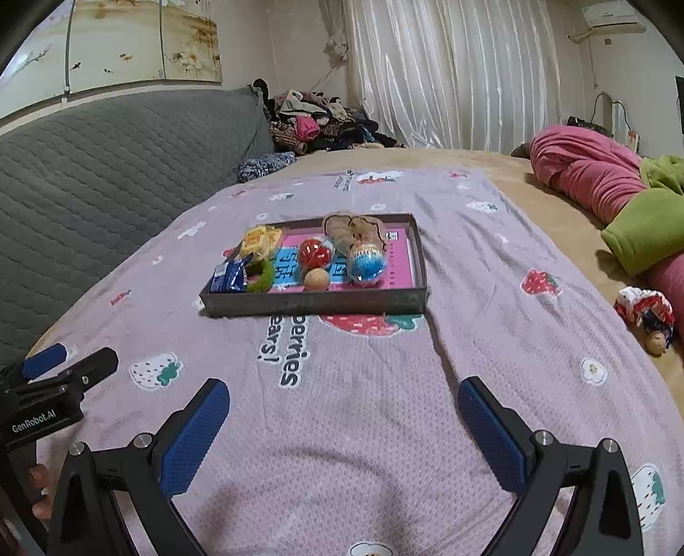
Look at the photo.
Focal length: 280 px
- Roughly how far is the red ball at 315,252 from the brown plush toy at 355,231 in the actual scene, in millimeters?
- 82mm.
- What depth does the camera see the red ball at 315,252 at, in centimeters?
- 37.6cm.
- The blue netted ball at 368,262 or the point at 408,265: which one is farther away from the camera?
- The point at 408,265.
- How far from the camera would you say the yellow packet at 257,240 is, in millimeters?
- 425mm.
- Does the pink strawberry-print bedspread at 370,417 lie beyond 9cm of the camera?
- Yes.
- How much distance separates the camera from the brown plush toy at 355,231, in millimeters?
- 424mm.
